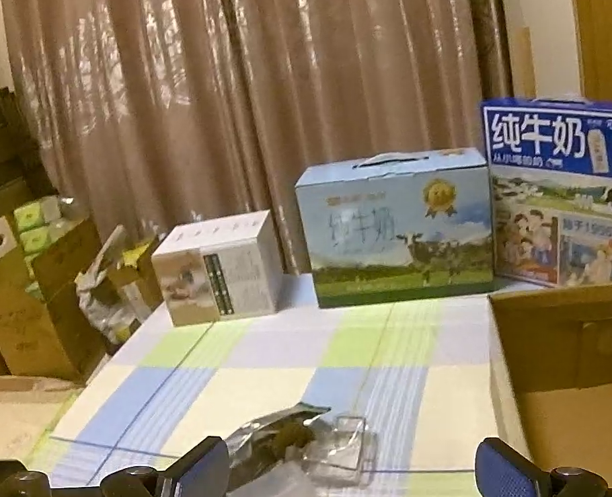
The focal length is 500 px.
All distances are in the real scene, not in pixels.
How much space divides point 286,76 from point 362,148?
0.350 meters

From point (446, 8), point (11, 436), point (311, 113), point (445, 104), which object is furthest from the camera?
point (311, 113)

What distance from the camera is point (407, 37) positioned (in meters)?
1.440

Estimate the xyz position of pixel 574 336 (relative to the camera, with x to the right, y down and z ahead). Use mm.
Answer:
(276, 84, 464)

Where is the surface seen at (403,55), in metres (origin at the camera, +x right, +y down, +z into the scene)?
(0.285, -0.605, 1.470)

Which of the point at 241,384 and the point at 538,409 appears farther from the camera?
the point at 241,384

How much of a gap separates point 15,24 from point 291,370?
200.2cm

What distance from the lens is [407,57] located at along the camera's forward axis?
4.804ft

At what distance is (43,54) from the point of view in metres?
1.760

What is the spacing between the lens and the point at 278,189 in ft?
5.551

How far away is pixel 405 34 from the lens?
143.8cm

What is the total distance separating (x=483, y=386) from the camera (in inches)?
20.98

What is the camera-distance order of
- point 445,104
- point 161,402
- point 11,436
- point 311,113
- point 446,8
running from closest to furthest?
point 161,402 → point 11,436 → point 446,8 → point 445,104 → point 311,113

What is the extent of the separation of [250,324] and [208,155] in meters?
1.115

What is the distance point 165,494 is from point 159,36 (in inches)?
70.83

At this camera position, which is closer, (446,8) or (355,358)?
(355,358)

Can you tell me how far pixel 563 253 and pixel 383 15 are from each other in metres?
1.077

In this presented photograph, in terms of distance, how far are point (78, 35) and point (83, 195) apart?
653 millimetres

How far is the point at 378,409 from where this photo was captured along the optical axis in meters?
0.538

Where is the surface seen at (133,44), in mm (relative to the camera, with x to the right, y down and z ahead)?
(-629, -754, 1664)

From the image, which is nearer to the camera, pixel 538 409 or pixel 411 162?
pixel 538 409

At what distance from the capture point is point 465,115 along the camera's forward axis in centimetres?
145.4

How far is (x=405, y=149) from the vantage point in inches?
62.46
